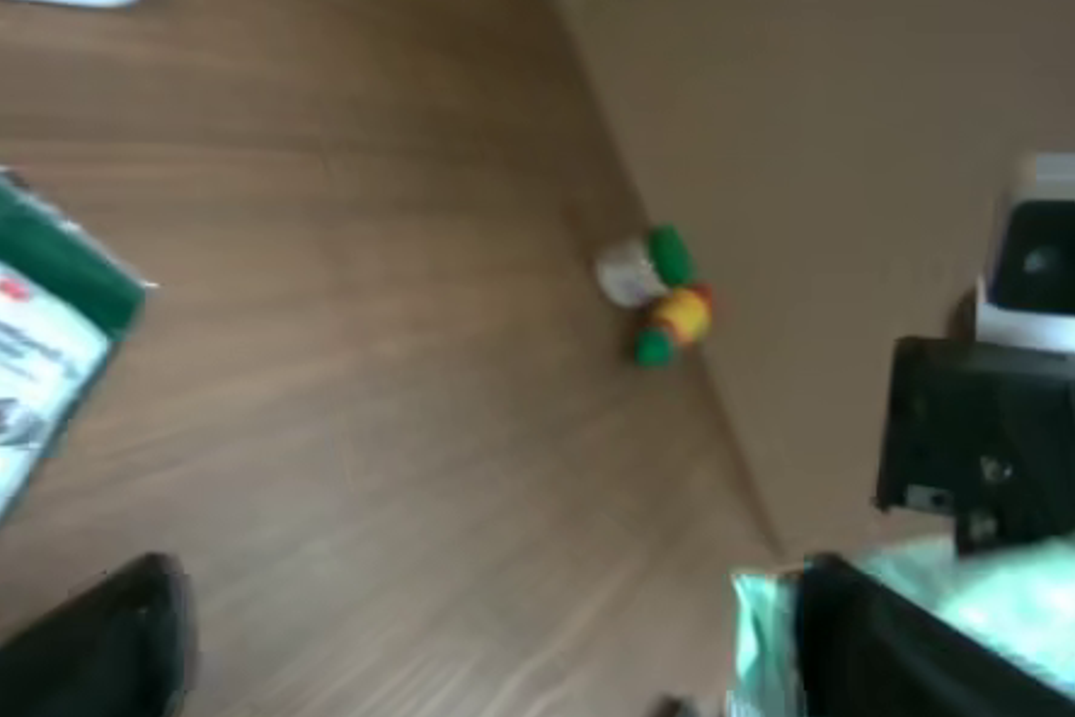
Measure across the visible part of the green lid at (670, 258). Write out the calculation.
Physical size ≈ 6.4 cm
Edge pixels: (655, 228), (684, 284)
Apparent size = sqrt((684 - 655)^2 + (284 - 228)^2) = 63 px
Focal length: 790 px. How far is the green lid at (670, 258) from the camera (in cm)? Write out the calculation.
Depth = focal length * physical size / apparent size = 790 * 6.4 / 63 = 80.3 cm
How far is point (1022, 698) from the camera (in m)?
0.060
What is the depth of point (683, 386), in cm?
89.6
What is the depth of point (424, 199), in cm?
61.2
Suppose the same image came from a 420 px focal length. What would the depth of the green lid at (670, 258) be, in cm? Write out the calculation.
Depth = focal length * physical size / apparent size = 420 * 6.4 / 63 = 42.7 cm
